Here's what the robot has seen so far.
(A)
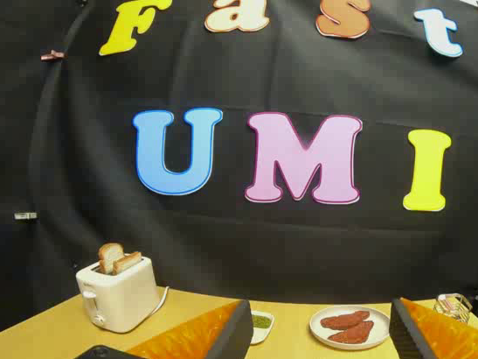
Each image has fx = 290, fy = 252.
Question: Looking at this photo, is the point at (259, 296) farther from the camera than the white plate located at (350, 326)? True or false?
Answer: true

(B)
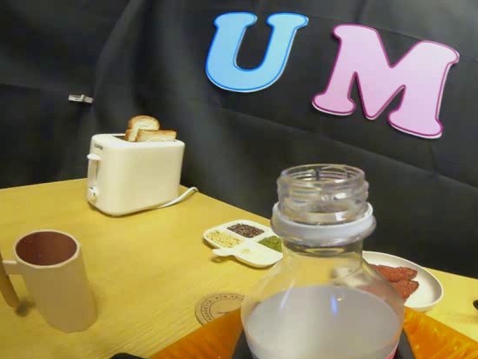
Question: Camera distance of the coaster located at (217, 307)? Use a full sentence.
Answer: Seen from the camera, the coaster located at (217, 307) lies at a depth of 0.314 metres.

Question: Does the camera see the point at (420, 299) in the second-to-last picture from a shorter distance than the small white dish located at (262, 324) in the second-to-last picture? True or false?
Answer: false

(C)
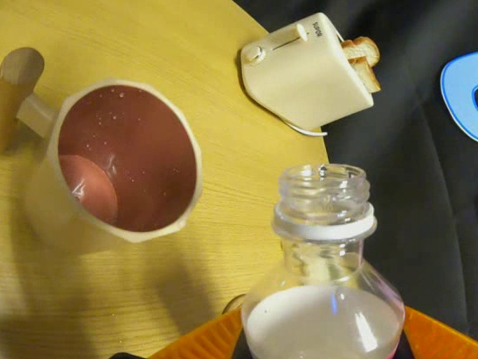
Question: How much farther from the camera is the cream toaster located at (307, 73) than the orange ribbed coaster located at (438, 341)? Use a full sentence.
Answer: How much farther the cream toaster located at (307, 73) is than the orange ribbed coaster located at (438, 341) from the camera: 0.294 metres.

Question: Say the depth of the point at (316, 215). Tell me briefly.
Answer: The point at (316, 215) is at a depth of 0.081 metres.

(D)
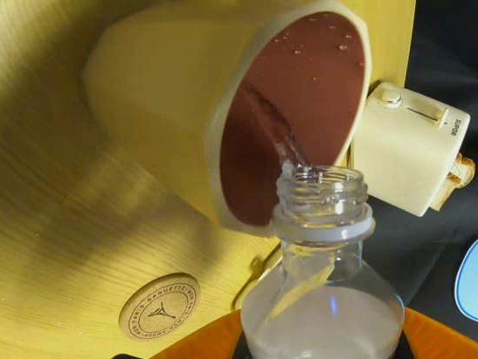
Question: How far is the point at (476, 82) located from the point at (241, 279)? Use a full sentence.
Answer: Measured in 3D, the distance from the point at (476, 82) to the point at (241, 279) is 1.029 metres.

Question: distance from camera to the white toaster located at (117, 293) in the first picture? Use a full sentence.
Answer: The z-distance from the camera to the white toaster located at (117, 293) in the first picture is 0.552 metres.

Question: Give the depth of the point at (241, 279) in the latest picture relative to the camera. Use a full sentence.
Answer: The camera sees the point at (241, 279) in the latest picture at a depth of 0.357 metres.

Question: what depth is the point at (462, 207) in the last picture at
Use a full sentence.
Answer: Along the camera's viewing axis, the point at (462, 207) in the last picture is 0.552 metres out.

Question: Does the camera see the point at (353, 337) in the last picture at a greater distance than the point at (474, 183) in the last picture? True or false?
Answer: false

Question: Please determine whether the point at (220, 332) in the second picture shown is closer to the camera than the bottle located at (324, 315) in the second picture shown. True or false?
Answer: false

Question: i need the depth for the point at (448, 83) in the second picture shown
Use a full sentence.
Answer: The point at (448, 83) in the second picture shown is at a depth of 0.547 metres.

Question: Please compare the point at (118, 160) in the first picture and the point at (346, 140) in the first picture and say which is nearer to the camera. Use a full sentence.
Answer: Depth-wise, of the point at (118, 160) in the first picture and the point at (346, 140) in the first picture, the nearer is the point at (346, 140) in the first picture.

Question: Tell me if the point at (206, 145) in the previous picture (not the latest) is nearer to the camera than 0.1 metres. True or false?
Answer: false

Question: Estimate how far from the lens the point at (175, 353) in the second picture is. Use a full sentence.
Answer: The camera depth at the point at (175, 353) in the second picture is 0.092 metres.

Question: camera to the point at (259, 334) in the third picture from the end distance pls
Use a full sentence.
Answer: The distance from the camera to the point at (259, 334) in the third picture from the end is 0.089 metres.

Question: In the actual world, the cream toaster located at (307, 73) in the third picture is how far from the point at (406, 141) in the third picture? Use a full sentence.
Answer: From the cream toaster located at (307, 73) in the third picture to the point at (406, 141) in the third picture it is 0.380 metres.

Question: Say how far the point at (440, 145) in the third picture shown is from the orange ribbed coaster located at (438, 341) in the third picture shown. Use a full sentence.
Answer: The 3D distance between the point at (440, 145) in the third picture shown and the orange ribbed coaster located at (438, 341) in the third picture shown comes to 0.626 metres.

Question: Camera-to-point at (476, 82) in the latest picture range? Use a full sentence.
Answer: Judging by eye, the point at (476, 82) in the latest picture is 0.692 metres from the camera.

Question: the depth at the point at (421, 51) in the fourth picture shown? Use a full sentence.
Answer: The point at (421, 51) in the fourth picture shown has a depth from the camera of 0.808 metres.

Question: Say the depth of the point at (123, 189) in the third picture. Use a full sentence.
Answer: The camera is separated from the point at (123, 189) in the third picture by 0.182 metres.

